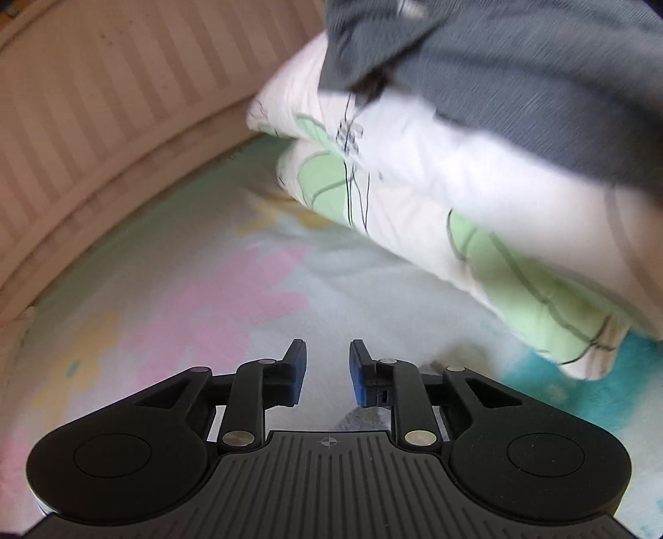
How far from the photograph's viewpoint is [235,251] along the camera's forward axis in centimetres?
43.3

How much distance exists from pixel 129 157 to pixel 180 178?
20.5 centimetres

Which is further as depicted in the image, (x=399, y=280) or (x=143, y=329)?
(x=143, y=329)

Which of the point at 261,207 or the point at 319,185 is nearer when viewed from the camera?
the point at 319,185

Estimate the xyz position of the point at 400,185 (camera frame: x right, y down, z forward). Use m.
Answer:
(0.056, -0.070, 0.222)

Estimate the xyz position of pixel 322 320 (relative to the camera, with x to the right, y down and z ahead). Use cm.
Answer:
(-0.4, 3.9, 27.1)

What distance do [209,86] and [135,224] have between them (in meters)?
0.522

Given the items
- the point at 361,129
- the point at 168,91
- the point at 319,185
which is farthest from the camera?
the point at 168,91

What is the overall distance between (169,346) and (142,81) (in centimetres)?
92.5

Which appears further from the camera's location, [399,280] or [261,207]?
[261,207]

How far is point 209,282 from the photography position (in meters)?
0.396

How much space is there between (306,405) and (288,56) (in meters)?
1.136

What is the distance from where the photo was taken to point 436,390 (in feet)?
0.269

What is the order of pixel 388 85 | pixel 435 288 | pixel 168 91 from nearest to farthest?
pixel 388 85 → pixel 435 288 → pixel 168 91

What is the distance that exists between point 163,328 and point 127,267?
13.14 inches

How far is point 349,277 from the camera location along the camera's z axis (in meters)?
0.297

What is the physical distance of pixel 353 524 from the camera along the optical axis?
0.036 meters

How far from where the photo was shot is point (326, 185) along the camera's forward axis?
0.346 m

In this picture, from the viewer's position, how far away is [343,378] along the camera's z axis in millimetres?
219

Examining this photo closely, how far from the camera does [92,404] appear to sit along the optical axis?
0.967 ft

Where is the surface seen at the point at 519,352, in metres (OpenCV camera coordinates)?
(0.128, 0.050, 0.171)

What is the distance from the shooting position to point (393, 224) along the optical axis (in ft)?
0.855

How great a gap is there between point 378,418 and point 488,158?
6.36 inches
